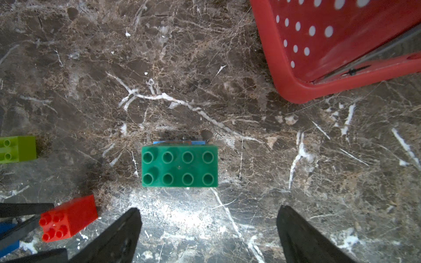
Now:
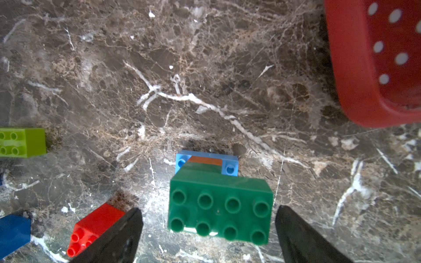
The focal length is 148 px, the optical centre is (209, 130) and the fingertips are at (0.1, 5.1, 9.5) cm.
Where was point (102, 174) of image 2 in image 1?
[89, 171]
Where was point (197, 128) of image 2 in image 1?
[170, 120]
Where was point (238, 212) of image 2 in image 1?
[191, 162]
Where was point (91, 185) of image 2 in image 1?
[79, 183]
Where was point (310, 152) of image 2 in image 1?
[263, 130]
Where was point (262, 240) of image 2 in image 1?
[211, 182]
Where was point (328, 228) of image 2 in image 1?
[286, 192]
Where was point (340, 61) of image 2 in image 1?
[269, 56]
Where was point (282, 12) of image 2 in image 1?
[228, 25]
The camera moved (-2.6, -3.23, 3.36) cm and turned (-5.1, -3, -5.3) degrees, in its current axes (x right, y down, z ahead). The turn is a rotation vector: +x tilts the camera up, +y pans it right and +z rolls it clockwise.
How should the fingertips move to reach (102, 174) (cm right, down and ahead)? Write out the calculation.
Same point in image 1: (89, 171)
Lens distortion: small
With the camera's turn undone = (89, 171) rotated by (5.1, 3, 5.3) degrees = (101, 146)
Disparity in y = 146 - 174 = -28 px
Pixels from centre = 146 - 130 = 16 px
Depth = (focal length * move down - pixels from centre * move ahead) / disparity = (148 * (-3.23) - 16 * 3.36) / (-28) = (-478.04 - 53.76) / (-28) = -531.8 / (-28) = 19.0 cm
Right of the camera ≈ -13.9 cm
Down from the camera ≈ 5.3 cm
From the fingertips = (right, down, depth) - fingertips = (-13.9, 5.3, 19.0) - (0.1, 5.1, 9.5) = (-14.0, 0.2, 9.5) cm
If I closed now, would that point be between the fingertips? no
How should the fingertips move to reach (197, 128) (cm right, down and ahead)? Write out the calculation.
Same point in image 1: (170, 120)
Lens distortion: small
With the camera's turn undone = (170, 120) rotated by (5.1, 3, 5.3) degrees = (179, 104)
Disparity in y = 104 - 128 = -24 px
Pixels from centre = 104 - 130 = -26 px
Depth = (focal length * move down - pixels from centre * move ahead) / disparity = (148 * (-3.23) - (-26) * 3.36) / (-24) = (-478.04 - (-87.36)) / (-24) = -390.68 / (-24) = 16.3 cm
Right of the camera = (x - centre x) * depth / focal length = (197 - 209) * 16.3 / 148 = -1.3 cm
Down from the camera = (y - centre y) * depth / focal length = (128 - 130) * 16.3 / 148 = -0.2 cm
From the fingertips = (right, down, depth) - fingertips = (-1.3, -0.2, 16.3) - (0.1, 5.1, 9.5) = (-1.4, -5.3, 6.8) cm
If I closed now, would that point be between the fingertips? no
